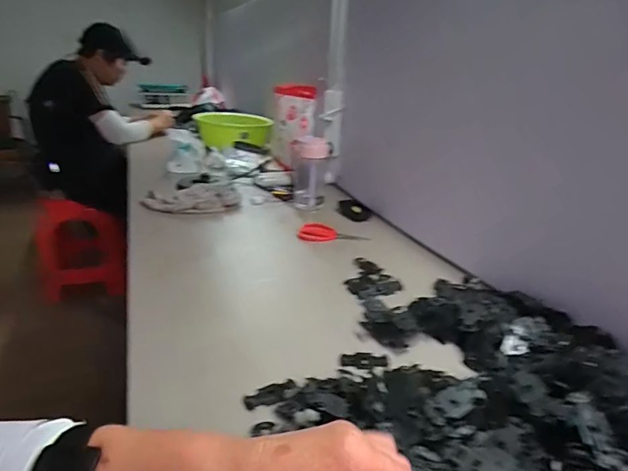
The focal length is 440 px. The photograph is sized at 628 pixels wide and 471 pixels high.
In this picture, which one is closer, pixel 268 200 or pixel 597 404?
pixel 597 404

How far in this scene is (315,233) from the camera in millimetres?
954

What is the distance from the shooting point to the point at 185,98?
248.5 centimetres

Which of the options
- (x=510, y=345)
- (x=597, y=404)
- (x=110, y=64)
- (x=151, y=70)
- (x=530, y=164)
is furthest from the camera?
(x=151, y=70)

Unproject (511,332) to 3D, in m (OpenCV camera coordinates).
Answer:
(0.263, 0.129, 0.571)

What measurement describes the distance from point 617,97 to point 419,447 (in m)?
0.928

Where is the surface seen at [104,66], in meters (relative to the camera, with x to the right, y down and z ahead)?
(-0.747, -0.603, 1.589)

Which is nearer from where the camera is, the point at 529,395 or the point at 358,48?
the point at 529,395

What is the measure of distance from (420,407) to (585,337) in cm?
28.6

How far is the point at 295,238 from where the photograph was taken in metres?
0.940

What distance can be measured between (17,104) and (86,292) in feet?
4.006

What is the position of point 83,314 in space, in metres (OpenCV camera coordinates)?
(-0.967, 0.330, 1.876)

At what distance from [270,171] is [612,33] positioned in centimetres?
88.4

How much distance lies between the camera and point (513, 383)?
454 mm

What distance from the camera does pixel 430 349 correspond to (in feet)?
1.940

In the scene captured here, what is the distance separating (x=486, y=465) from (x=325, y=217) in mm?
748

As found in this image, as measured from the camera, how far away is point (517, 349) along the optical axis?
1.815 ft

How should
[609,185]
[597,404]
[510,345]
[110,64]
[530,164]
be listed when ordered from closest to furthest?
[597,404] → [510,345] → [609,185] → [530,164] → [110,64]

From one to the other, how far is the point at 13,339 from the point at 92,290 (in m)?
0.402

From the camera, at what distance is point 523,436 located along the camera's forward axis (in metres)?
0.407

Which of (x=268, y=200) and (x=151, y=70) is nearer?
(x=268, y=200)

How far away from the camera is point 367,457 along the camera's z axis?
25.6 cm

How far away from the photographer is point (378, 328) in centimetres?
62.3
